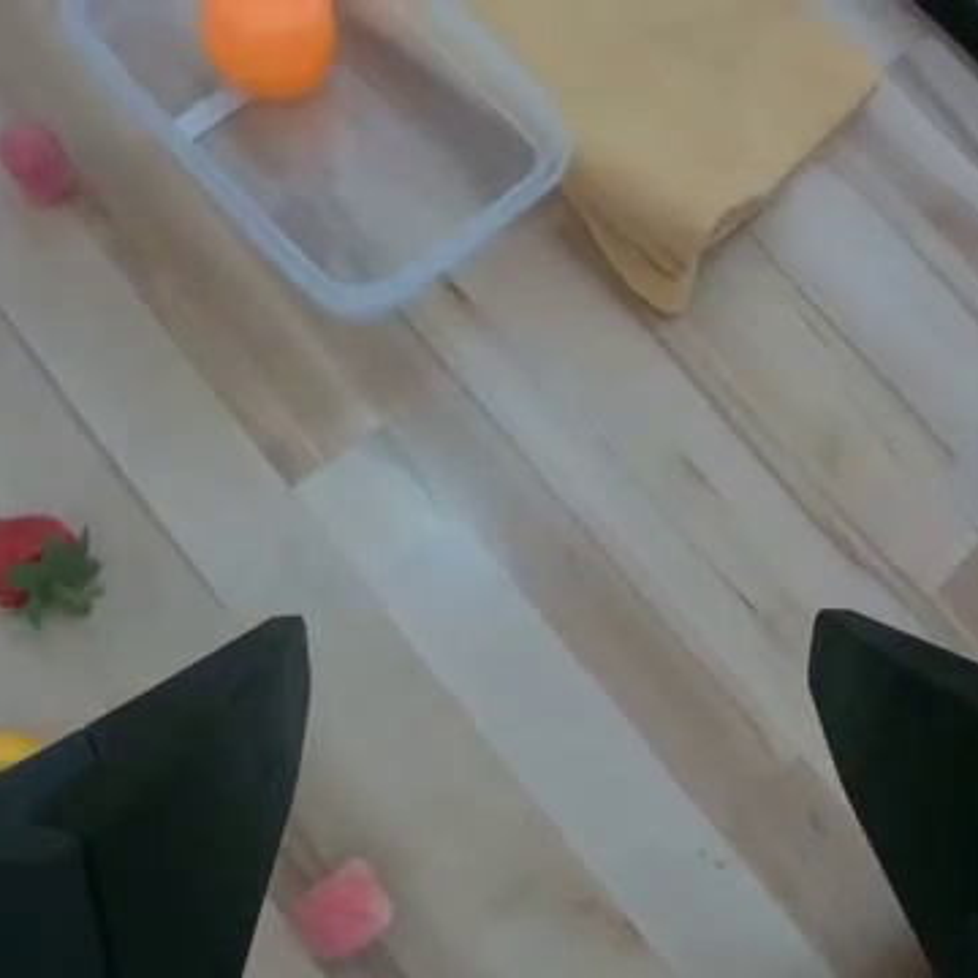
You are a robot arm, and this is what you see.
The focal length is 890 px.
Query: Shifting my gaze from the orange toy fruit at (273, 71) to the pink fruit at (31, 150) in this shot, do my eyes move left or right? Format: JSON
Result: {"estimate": "left"}
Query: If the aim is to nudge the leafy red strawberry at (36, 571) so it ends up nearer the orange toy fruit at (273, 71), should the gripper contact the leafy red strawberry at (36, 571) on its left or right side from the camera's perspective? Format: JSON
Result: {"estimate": "left"}
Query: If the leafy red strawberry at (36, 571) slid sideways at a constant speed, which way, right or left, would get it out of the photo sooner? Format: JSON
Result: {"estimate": "left"}
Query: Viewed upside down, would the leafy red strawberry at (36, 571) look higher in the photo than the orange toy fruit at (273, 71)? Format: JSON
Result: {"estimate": "yes"}
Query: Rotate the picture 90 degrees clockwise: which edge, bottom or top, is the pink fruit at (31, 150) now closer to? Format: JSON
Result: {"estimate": "top"}
